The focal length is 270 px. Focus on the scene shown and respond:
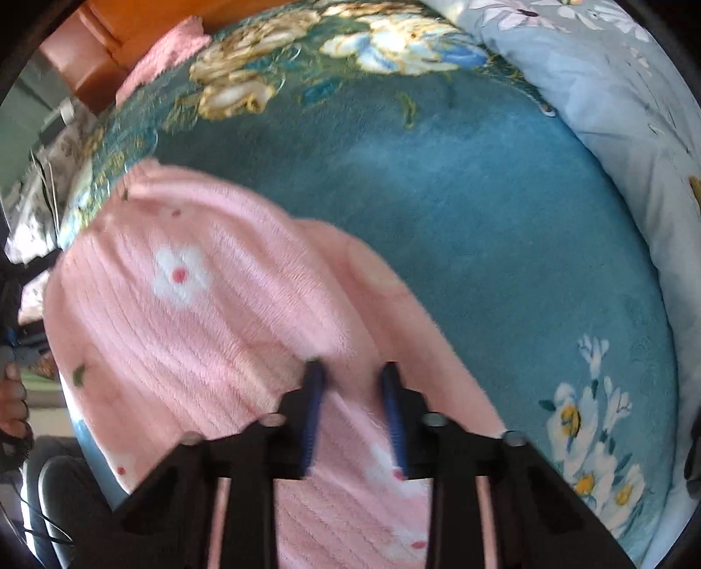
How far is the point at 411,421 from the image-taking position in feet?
0.254

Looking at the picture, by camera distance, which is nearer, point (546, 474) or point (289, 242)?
point (546, 474)

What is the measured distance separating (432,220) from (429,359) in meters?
0.084

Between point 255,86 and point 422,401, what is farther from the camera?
point 255,86

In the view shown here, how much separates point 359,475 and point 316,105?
0.263m

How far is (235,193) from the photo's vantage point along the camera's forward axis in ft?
0.401

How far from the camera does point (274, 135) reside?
0.601ft

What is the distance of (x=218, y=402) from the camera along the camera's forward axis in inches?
4.31

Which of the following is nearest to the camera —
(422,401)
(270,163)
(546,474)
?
(546,474)

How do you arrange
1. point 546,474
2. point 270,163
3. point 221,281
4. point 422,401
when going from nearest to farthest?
point 546,474
point 422,401
point 221,281
point 270,163

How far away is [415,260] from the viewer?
0.148 meters

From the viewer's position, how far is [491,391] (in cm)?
12.9

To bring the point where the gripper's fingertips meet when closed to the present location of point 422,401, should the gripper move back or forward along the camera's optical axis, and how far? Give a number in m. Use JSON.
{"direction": "back", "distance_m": 0.044}

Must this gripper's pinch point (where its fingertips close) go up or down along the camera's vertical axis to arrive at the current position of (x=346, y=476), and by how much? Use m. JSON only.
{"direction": "down", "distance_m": 0.043}

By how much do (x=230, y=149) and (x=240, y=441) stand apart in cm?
22.0

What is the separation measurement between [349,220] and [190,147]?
0.189 meters

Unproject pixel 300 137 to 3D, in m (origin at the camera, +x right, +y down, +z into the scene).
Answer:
(-0.037, -0.127, 0.178)

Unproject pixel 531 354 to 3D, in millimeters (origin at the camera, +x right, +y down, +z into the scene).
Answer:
(107, 31, 129)

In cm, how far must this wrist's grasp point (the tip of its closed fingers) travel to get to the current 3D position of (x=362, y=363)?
2.4

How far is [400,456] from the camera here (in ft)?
0.221

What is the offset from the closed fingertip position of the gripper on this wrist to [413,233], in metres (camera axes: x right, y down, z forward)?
(0.037, -0.076, 0.022)

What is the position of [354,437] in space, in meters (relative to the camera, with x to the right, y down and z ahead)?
(0.002, 0.059, 0.107)

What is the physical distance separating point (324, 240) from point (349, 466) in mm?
107

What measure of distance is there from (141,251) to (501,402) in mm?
213

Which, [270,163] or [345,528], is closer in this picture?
[345,528]

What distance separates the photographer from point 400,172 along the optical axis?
0.527ft

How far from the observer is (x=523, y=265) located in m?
0.139
